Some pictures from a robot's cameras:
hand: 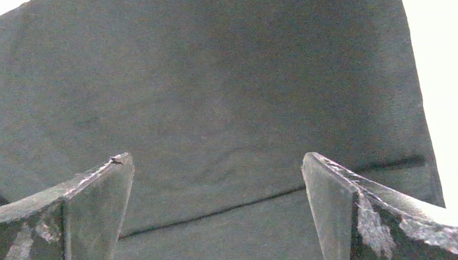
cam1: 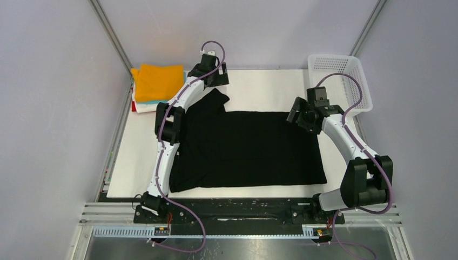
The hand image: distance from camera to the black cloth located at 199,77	254 mm.
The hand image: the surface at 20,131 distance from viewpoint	321 mm.
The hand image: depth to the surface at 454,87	214 mm.
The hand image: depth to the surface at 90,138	302 mm.
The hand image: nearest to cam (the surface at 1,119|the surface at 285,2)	The surface at 285,2.
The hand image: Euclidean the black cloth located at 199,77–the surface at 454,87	187 mm.
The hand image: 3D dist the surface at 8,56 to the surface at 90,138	115 mm.
